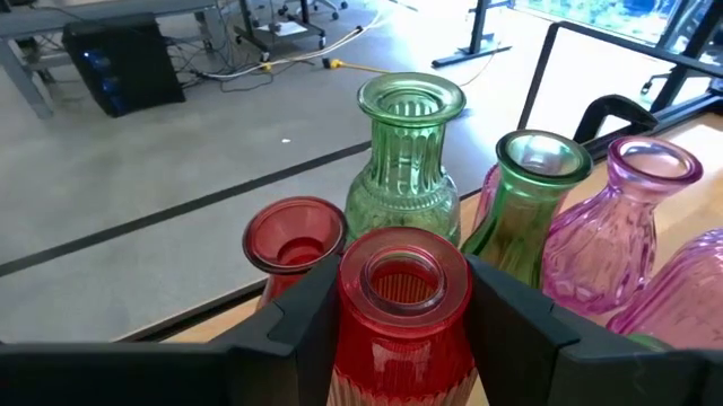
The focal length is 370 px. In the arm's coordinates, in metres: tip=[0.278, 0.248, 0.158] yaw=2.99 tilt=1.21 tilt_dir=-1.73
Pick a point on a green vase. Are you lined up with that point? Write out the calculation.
Green vase: pixel (402, 191)
Where the gripper would land if lowered straight down: (398, 270)
Error right in the picture ≈ 0.009 m
Error up in the picture ≈ 0.072 m
Picture right, in the arm's axes = (cos(yaw), sin(yaw)) = (cos(2.99), sin(2.99)) = (-0.989, 0.151)
Picture up, in the arm's axes = (-sin(yaw), cos(yaw)) = (-0.151, -0.989)
Move = error right × picture right + error up × picture up = 0.009 × (-0.989, 0.151) + 0.072 × (-0.151, -0.989) = (-0.020, -0.070) m
Target = tip + move = (0.278, 0.248) + (-0.020, -0.070) = (0.258, 0.178) m
Distance to move = √((-0.020)² + (-0.070)²) = 0.073 m
Lined up (within 0.02 m)? 0.073 ≥ 0.02, so no
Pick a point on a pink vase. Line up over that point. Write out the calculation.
Pink vase: pixel (599, 257)
Where the gripper would land if lowered straight down: (398, 270)
Error right in the picture ≈ 0.115 m
Error up in the picture ≈ 0.058 m
Picture right, in the arm's axes = (cos(yaw), sin(yaw)) = (cos(2.99), sin(2.99)) = (-0.989, 0.151)
Picture up, in the arm's axes = (-sin(yaw), cos(yaw)) = (-0.151, -0.989)
Move = error right × picture right + error up × picture up = 0.115 × (-0.989, 0.151) + 0.058 × (-0.151, -0.989) = (-0.122, -0.040) m
Target = tip + move = (0.278, 0.248) + (-0.122, -0.040) = (0.156, 0.208) m
Distance to move = √((-0.122)² + (-0.040)²) = 0.128 m
Lined up before moving (within 0.02 m)? 0.128 ≥ 0.02, so no
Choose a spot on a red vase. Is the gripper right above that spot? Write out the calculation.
Red vase: pixel (404, 361)
Where the gripper would land if lowered straight down: (398, 270)
Error right in the picture ≈ -0.001 m
Error up in the picture ≈ -0.029 m
Picture right, in the arm's axes = (cos(yaw), sin(yaw)) = (cos(2.99), sin(2.99)) = (-0.989, 0.151)
Picture up, in the arm's axes = (-sin(yaw), cos(yaw)) = (-0.151, -0.989)
Move = error right × picture right + error up × picture up = -0.001 × (-0.989, 0.151) + (-0.029) × (-0.151, -0.989) = (0.005, 0.029) m
Target = tip + move = (0.278, 0.248) + (0.005, 0.029) = (0.283, 0.277) m
Distance to move = √(0.005² + 0.029²) = 0.029 m
Lined up (within 0.02 m)? 0.029 ≥ 0.02, so no
